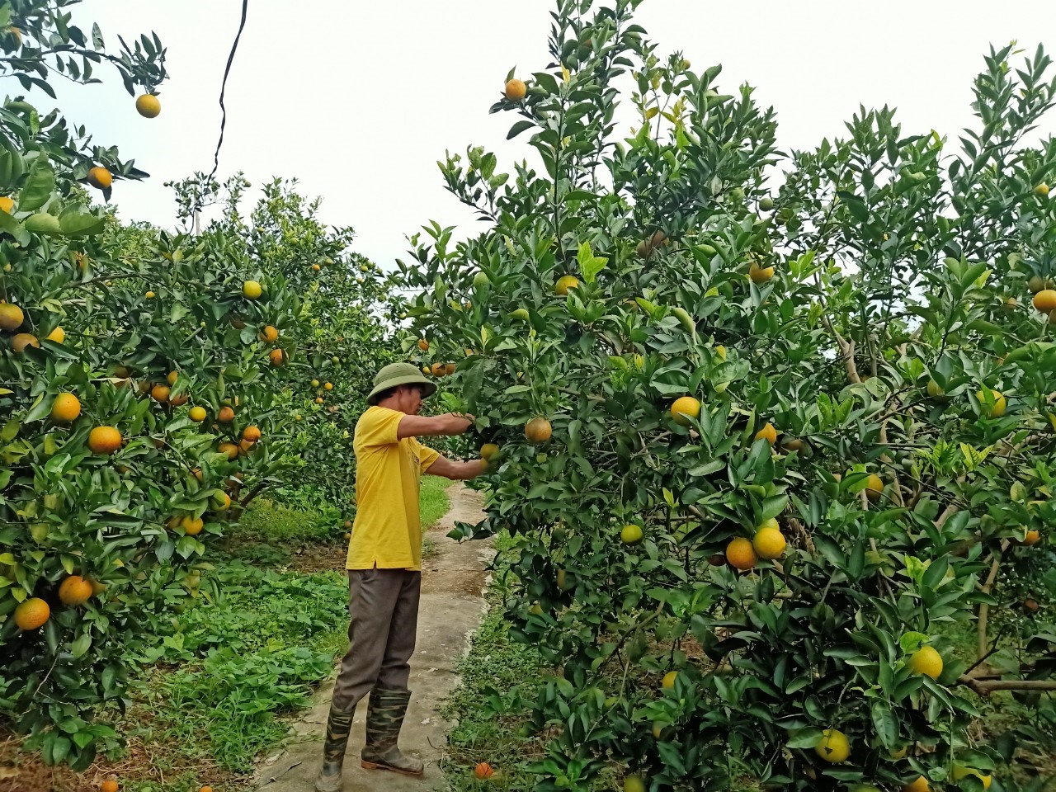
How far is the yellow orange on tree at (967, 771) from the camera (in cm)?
142.3
